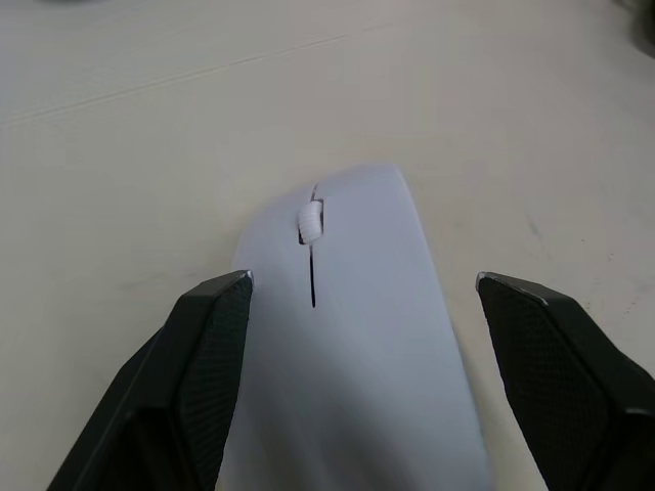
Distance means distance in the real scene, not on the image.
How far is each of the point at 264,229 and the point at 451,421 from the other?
0.072 meters

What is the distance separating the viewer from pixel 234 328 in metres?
0.087

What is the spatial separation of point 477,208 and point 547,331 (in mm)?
82

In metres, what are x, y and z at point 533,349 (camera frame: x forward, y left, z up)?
(0.076, -0.039, -0.020)

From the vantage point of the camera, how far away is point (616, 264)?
138 millimetres

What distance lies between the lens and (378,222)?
0.364 ft

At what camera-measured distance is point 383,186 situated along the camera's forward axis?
123 millimetres

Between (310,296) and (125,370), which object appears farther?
(310,296)

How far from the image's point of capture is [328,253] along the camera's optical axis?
10.2 centimetres

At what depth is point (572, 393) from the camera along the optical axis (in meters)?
0.064

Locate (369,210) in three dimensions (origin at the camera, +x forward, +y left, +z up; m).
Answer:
(0.115, -0.012, 0.010)

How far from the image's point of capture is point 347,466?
77 millimetres

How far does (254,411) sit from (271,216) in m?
0.057

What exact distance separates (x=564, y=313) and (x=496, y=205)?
83 mm

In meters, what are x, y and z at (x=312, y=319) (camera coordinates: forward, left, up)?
(0.091, 0.003, -0.017)

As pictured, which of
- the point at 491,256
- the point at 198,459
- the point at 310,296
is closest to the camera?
the point at 198,459

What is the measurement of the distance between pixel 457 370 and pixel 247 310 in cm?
5.0

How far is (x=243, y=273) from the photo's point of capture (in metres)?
0.101

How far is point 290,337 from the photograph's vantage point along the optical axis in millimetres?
92

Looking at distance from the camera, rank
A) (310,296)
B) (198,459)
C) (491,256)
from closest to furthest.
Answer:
(198,459) → (310,296) → (491,256)

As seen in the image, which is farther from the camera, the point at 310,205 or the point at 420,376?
the point at 310,205

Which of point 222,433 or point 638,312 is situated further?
point 638,312

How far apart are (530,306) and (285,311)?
5.3 cm
